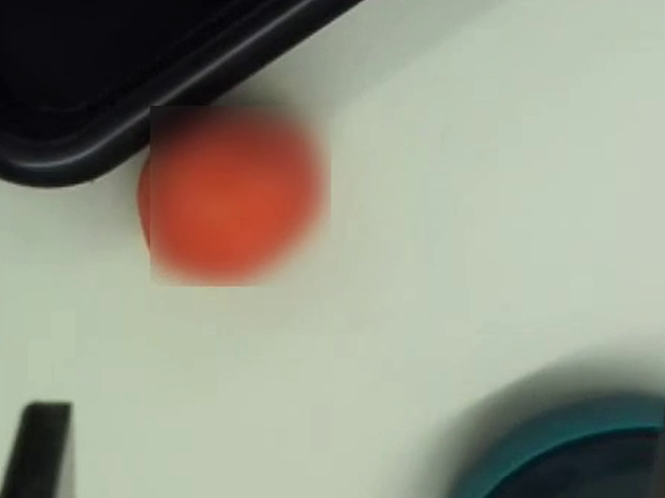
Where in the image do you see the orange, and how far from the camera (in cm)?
(231,199), 28.1 cm

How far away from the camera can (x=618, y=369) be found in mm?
354

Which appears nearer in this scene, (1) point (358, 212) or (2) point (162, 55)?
(2) point (162, 55)

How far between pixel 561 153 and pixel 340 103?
0.066 m

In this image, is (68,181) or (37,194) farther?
(37,194)

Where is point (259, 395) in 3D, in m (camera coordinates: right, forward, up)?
(-0.024, 0.353, -0.048)

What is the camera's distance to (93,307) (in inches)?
13.44

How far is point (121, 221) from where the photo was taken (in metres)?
0.333

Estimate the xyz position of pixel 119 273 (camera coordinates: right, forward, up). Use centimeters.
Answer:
(-6.8, 33.8, -0.8)

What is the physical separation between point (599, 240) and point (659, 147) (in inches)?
1.22

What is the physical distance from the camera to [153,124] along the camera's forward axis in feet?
0.991

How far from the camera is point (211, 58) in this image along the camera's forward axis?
29.6cm

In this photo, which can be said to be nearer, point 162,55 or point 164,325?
point 162,55

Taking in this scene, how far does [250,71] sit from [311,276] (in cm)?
7.2

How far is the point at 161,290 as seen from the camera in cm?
34.0

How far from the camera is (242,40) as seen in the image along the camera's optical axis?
0.294 meters

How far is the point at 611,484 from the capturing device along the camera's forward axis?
33.2cm

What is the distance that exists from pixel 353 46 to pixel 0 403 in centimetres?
16.4
